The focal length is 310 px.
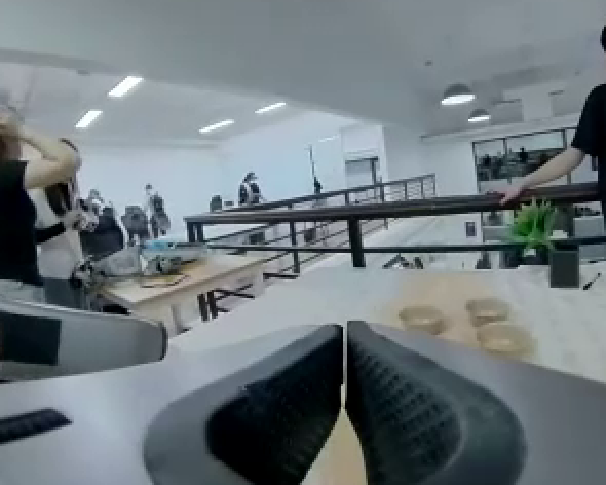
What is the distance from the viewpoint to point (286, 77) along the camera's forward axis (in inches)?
117.50

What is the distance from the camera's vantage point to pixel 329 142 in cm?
549.9

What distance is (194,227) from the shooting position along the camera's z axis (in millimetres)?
2502

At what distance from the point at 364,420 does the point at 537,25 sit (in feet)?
17.687

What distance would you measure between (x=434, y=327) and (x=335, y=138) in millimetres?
5228

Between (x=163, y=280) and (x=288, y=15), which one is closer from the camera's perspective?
(x=163, y=280)

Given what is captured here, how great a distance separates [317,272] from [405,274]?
40.5cm

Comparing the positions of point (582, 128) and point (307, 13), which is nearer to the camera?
point (582, 128)

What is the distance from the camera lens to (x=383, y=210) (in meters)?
1.456

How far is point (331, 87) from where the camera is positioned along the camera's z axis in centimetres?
350.9

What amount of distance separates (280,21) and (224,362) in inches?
140.15

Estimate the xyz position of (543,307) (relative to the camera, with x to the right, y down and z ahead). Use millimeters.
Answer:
(613, 200, 686)

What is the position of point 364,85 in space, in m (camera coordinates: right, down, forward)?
(0.861, -2.235, 3.988)

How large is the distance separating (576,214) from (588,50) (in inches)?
132.81

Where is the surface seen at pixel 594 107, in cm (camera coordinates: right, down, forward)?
(105.7, -43.6, 76.1)

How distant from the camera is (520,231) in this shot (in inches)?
30.75

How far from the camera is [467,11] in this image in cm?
295.1

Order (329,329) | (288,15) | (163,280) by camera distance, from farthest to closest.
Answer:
(288,15) → (163,280) → (329,329)

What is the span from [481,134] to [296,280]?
5.757 m

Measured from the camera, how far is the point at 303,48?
304.4 cm

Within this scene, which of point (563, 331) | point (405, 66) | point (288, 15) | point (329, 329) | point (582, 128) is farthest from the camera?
point (405, 66)

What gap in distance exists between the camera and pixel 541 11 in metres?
2.690

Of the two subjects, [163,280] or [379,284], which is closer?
[379,284]
